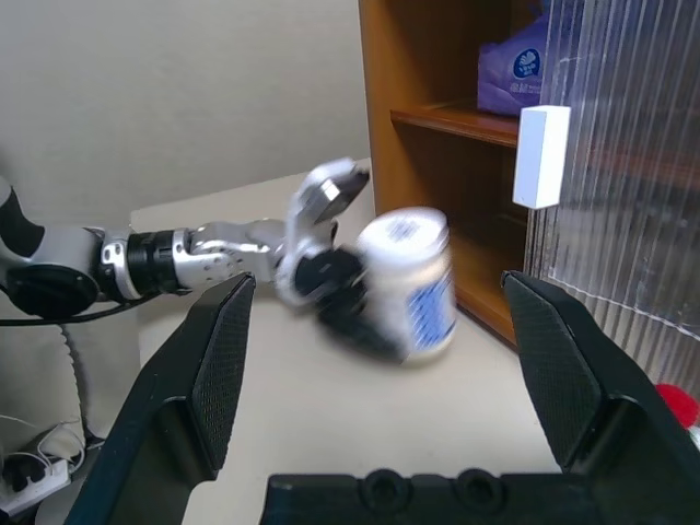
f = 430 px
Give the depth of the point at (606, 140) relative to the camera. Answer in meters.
I'd say 0.220 m.
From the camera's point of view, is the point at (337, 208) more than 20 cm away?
yes
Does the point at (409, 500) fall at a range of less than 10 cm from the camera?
yes
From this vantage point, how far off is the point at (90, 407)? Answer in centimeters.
112.0 cm, roughly.
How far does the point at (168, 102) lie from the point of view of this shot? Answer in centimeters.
I'd estimate 90.3 cm.
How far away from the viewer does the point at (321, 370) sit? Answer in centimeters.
The camera is 35.9 cm from the point at (321, 370).
